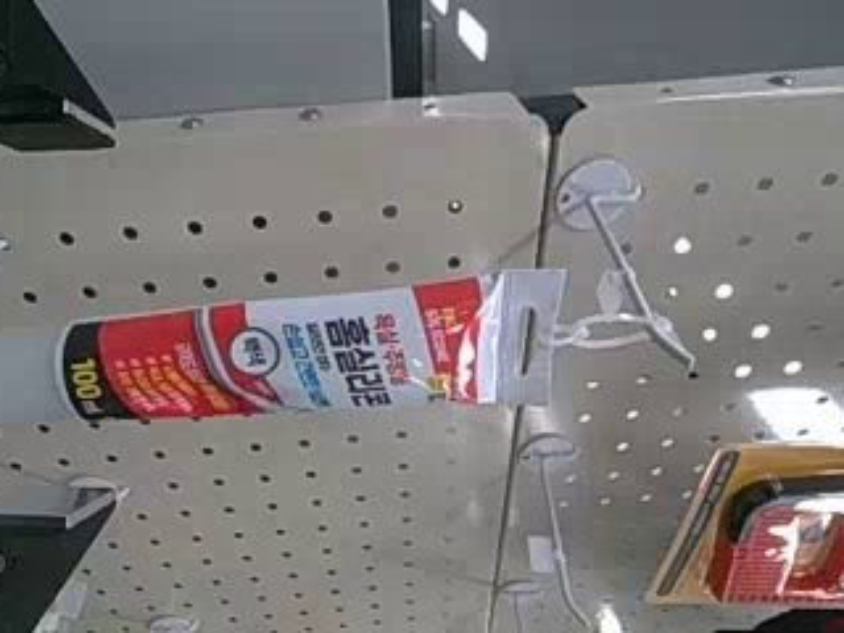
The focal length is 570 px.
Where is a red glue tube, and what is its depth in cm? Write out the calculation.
Location: (412, 346)
Edges: (232, 305), (237, 415)
Size in pixels = √((237 − 232)² + (415 − 305)²) = 110 px
Real size ≈ 3.6 cm
Distance from the camera = focal length × real size ÷ size in pixels = 570 × 3.6 ÷ 110 = 18.7 cm
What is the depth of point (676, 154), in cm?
24.6
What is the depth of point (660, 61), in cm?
26.0
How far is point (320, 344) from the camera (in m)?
0.17
